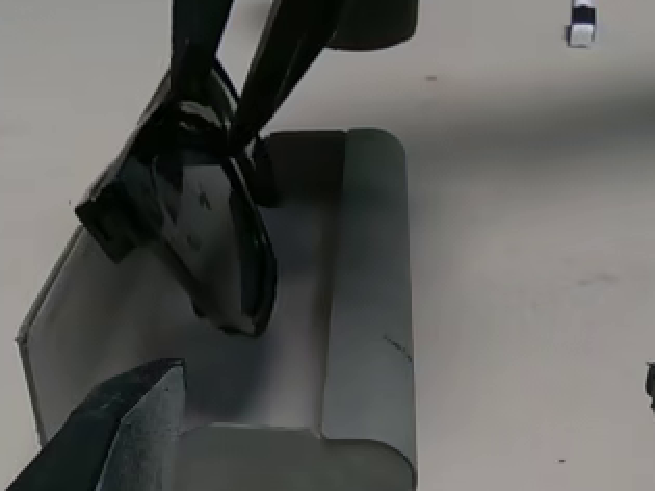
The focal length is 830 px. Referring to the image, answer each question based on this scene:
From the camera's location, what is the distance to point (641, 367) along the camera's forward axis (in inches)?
8.74

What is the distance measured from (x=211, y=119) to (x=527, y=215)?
13.2 cm

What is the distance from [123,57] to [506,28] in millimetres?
211

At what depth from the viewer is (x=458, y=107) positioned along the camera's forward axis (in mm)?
373

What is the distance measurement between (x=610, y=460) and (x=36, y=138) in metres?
0.287

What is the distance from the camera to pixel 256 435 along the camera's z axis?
0.177 meters

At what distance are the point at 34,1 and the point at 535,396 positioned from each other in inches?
18.54

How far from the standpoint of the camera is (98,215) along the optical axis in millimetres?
164

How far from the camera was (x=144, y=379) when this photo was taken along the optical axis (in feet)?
0.362

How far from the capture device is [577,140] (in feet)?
1.109

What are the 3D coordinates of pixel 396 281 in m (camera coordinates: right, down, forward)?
(0.019, 0.010, 0.227)

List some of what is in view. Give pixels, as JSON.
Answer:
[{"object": "glasses case", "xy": [371, 315]}]

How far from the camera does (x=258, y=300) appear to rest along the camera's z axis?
21.3cm

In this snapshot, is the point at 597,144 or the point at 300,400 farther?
the point at 597,144

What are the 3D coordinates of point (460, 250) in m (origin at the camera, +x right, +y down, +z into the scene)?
(0.045, 0.002, 0.277)

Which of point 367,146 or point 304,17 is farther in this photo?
point 367,146

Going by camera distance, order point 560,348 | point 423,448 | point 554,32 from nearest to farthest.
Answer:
point 423,448 < point 560,348 < point 554,32

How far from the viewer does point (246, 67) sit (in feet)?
1.415
